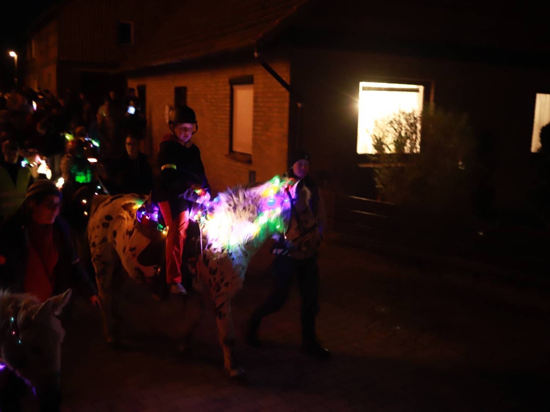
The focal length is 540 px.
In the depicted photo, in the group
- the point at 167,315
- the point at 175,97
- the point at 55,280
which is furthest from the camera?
the point at 175,97

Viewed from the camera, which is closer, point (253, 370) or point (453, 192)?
point (253, 370)

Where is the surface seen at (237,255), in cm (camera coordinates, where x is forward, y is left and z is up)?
(504, 34, -46)

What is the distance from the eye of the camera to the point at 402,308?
6.99m

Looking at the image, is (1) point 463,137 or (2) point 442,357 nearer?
(2) point 442,357

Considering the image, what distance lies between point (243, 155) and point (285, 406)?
9.74m

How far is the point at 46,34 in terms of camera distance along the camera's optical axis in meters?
36.1

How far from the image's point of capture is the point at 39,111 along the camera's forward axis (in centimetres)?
1448

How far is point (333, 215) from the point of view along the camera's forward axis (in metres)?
10.1

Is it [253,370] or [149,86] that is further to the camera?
[149,86]

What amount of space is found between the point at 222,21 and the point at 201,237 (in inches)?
464

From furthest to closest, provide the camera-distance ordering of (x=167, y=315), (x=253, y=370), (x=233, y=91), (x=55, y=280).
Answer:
(x=233, y=91)
(x=167, y=315)
(x=253, y=370)
(x=55, y=280)

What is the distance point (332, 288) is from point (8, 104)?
45.6ft

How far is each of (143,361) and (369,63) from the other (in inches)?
343

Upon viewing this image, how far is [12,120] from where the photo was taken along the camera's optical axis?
13238 millimetres

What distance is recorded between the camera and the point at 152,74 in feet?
66.6

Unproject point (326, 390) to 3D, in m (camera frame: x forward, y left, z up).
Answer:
(4.90, -0.47, -1.67)

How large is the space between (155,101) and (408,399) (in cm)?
1722

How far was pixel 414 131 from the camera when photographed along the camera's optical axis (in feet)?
32.7

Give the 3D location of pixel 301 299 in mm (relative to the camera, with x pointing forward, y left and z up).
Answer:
(5589, -278, -963)

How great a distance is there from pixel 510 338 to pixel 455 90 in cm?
832

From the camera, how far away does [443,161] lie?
30.9ft

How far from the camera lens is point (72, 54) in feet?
104
